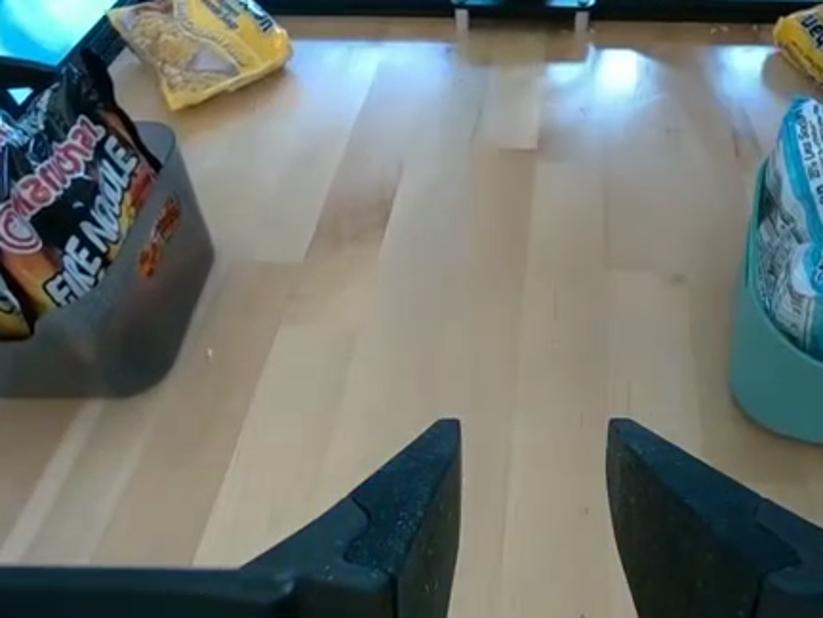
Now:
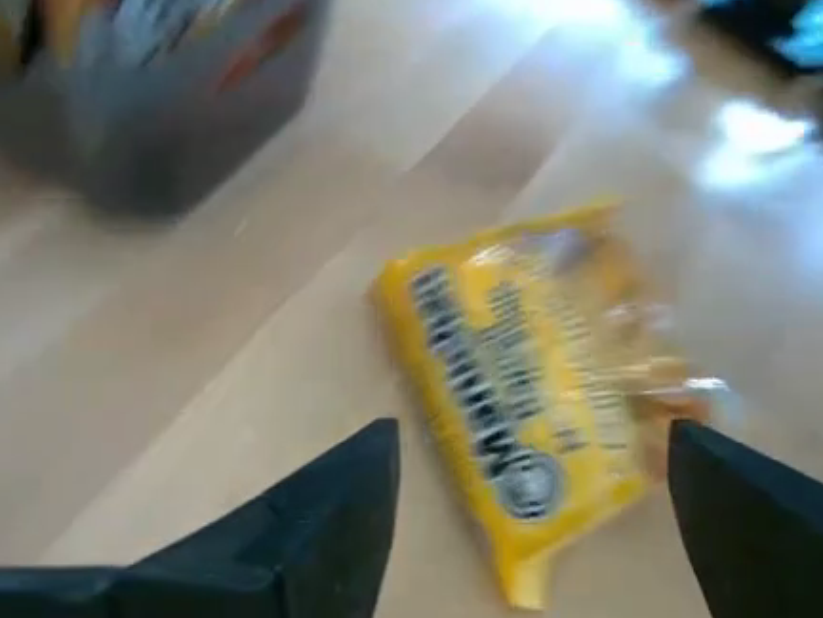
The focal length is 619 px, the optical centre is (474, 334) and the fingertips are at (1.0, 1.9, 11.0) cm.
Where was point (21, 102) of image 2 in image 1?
[39, 350]
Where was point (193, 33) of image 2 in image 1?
[113, 251]
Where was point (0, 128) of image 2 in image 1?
[35, 374]
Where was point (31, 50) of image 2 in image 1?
[31, 319]
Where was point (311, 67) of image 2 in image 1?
[205, 227]
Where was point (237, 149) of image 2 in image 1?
[184, 306]
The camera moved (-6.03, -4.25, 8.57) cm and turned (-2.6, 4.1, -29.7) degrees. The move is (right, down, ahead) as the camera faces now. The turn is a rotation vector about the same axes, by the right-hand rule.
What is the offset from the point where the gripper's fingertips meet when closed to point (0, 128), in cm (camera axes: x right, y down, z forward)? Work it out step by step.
In image 1: (35, 374)
Lens distortion: small, but the point shifts too little to triangulate reliably
Estimated depth ≈ 20.4 cm
Right of the camera ≈ -15.8 cm
Down from the camera ≈ -6.9 cm
From the fingertips = (right, down, depth) - fingertips = (-15.8, -6.9, 20.4) - (1.0, 1.9, 11.0) = (-16.8, -8.8, 9.4) cm
Between the fingers? no
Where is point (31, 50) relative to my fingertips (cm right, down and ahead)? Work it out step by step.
In image 1: (31, 319)
Lens distortion: small
Without the rotation = (31, 319) rotated by (2.6, -4.1, 29.7) degrees = (36, 47)
Disparity in x = 36 - 31 = 5 px, too small to triangulate
Estimated depth ≈ 17.8 cm
Right of the camera ≈ -12.9 cm
Down from the camera ≈ -8.3 cm
From the fingertips = (right, down, depth) - fingertips = (-12.9, -8.3, 17.8) - (1.0, 1.9, 11.0) = (-13.9, -10.2, 6.8) cm
Between the fingers? no
